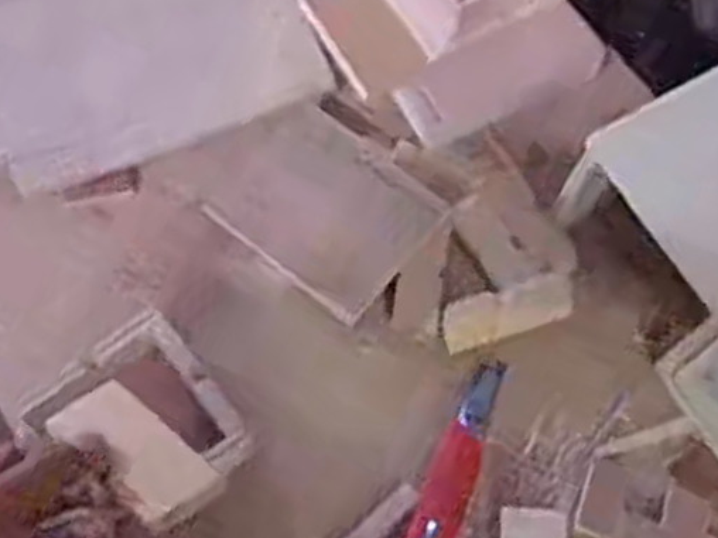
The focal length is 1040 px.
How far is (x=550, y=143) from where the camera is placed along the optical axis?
78.3 centimetres

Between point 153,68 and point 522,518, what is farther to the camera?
point 153,68

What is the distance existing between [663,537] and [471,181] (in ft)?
0.906

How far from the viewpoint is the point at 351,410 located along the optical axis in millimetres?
695

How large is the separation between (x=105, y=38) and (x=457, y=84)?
0.255 meters

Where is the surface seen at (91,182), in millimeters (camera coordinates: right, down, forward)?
(-190, -61, 728)

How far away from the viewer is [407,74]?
28.95 inches

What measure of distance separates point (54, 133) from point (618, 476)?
45.0cm

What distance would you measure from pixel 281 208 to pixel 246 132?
0.063m

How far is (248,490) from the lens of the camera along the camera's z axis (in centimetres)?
66.7

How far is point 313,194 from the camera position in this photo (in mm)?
741

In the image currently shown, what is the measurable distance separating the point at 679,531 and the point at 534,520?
0.091 m

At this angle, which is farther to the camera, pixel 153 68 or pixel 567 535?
pixel 153 68

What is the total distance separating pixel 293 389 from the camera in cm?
69.3

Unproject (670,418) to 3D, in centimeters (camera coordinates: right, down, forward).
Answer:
(20.8, 10.0, 70.9)

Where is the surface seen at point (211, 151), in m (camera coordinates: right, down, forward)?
(-0.106, -0.084, 0.744)

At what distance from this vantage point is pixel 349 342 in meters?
0.708

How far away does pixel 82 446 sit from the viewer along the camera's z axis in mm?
472

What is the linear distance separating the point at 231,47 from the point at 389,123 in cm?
12.8

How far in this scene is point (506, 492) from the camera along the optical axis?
2.228 feet
